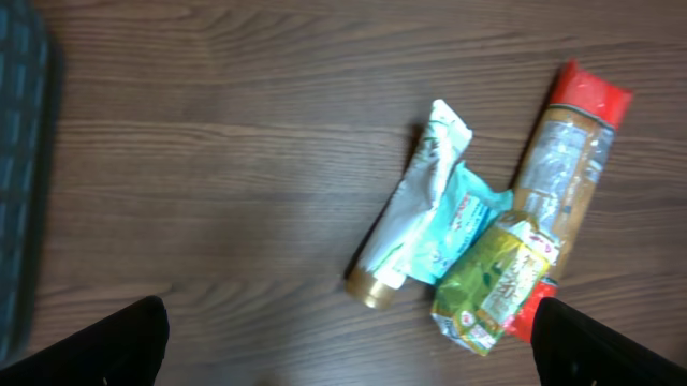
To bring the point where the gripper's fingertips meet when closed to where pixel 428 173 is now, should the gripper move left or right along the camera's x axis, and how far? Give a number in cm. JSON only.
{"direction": "right", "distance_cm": 8.2}

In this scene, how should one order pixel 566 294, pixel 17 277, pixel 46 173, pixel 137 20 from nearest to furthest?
pixel 17 277
pixel 46 173
pixel 137 20
pixel 566 294

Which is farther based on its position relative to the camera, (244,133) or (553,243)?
(244,133)

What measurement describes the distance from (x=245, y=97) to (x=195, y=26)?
0.294 feet

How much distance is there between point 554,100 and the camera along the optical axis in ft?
1.274

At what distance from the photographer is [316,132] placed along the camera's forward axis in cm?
37.0

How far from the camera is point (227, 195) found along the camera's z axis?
35.5cm

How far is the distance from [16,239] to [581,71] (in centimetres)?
57.2

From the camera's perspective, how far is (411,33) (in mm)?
388

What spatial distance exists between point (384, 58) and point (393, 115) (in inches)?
2.52

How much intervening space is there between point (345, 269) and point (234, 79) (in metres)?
0.230

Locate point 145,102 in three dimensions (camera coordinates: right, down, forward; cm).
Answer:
(-20.2, -9.3, 34.9)

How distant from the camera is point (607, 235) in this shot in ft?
1.337

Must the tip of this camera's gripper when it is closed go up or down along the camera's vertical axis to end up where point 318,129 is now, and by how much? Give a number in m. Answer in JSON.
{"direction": "up", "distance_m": 0.103}

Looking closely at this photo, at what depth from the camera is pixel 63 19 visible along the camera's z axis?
0.343 metres

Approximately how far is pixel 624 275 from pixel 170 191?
0.519 m

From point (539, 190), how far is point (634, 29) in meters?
0.258

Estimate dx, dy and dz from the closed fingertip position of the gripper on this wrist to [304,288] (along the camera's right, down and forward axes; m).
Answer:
(-0.041, 0.065, 0.266)

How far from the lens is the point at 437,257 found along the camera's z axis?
14.10 inches

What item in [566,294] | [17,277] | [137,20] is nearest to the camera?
[17,277]

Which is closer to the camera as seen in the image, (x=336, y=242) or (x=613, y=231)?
(x=336, y=242)

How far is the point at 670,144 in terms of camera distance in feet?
1.391

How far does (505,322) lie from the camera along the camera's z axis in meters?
0.310

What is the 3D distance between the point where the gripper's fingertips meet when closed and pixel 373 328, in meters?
0.296

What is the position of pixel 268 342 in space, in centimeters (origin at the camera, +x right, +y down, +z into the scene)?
(-7.8, 15.2, 35.5)

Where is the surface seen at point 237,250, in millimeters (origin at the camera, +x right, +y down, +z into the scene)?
(-109, 57, 355)

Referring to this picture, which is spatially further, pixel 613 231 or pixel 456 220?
pixel 613 231
